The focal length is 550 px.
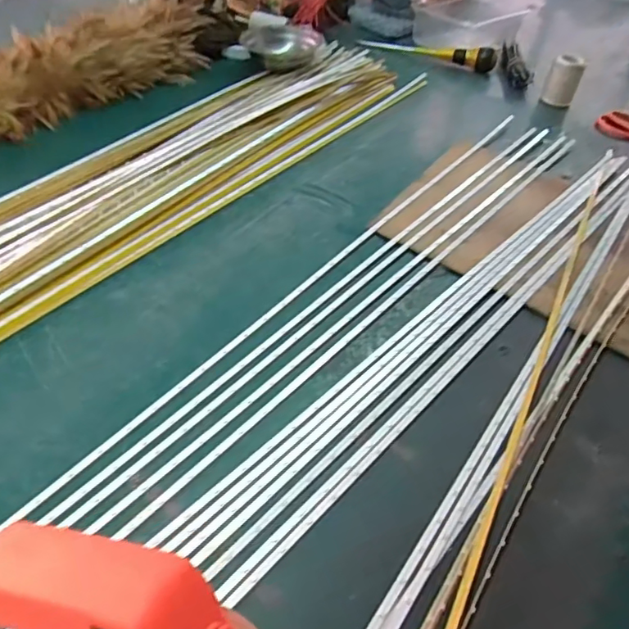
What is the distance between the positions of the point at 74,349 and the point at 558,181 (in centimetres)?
59.4

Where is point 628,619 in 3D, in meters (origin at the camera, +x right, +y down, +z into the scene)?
(0.197, 0.191, 0.345)

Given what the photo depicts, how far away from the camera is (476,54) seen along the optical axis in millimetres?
902

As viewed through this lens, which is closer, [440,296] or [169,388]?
[169,388]

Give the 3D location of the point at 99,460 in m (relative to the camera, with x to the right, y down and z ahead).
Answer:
(-0.155, 0.106, 0.398)

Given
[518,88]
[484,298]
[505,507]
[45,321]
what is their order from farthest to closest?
[518,88] → [484,298] → [45,321] → [505,507]

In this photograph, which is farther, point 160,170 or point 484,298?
point 160,170

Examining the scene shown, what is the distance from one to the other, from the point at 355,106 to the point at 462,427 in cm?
55.1

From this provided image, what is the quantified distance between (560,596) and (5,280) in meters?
0.512

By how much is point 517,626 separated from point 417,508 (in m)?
0.092

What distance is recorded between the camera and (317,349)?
48.4cm

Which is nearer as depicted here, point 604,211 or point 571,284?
point 571,284

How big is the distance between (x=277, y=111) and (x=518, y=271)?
377 mm

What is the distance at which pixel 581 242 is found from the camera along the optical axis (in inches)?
23.53

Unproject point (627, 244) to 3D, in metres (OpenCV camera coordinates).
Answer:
(0.345, -0.077, 0.606)

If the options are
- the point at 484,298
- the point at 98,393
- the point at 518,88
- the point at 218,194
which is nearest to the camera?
the point at 98,393

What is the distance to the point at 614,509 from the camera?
40.3 cm

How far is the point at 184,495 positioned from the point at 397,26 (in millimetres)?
933

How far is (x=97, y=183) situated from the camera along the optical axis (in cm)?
60.8

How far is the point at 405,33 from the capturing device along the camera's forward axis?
39.38 inches

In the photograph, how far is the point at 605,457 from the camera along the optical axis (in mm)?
431

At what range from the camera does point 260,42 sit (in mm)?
895

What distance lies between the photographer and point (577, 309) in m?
0.537
